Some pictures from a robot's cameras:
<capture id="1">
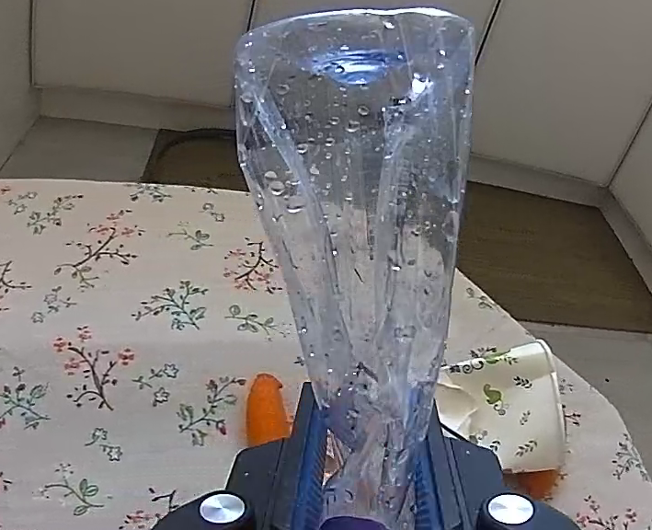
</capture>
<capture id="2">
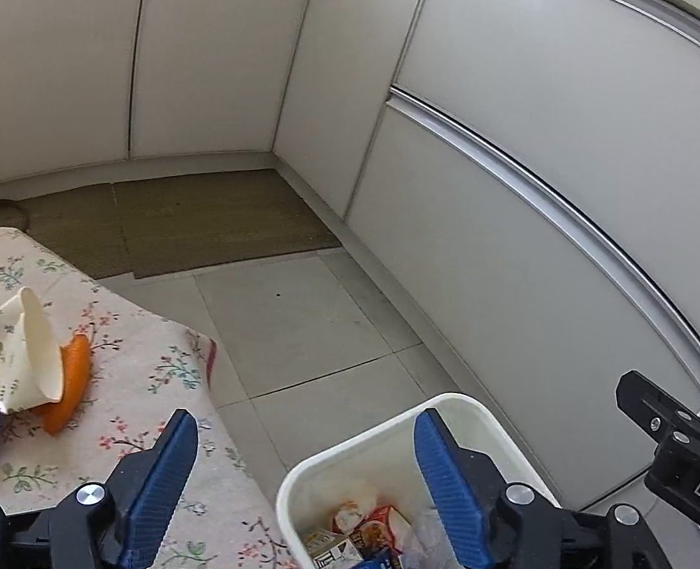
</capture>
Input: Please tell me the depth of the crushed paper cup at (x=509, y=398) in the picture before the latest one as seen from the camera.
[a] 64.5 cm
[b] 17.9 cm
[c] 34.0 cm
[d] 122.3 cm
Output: [c]
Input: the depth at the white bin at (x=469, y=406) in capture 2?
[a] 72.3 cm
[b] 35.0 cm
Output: [b]
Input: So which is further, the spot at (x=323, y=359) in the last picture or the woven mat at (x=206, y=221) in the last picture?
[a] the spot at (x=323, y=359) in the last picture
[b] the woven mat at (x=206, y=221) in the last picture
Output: [b]
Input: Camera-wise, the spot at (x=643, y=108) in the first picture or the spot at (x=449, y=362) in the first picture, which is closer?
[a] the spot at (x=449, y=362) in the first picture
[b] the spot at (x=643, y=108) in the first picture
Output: [a]
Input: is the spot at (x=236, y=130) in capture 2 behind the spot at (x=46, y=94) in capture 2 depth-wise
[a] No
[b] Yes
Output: [b]
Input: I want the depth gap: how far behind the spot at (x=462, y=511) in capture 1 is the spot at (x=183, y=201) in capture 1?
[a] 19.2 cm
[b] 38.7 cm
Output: [b]
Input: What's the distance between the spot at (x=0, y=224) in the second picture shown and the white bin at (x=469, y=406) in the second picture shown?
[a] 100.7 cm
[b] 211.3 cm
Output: [a]
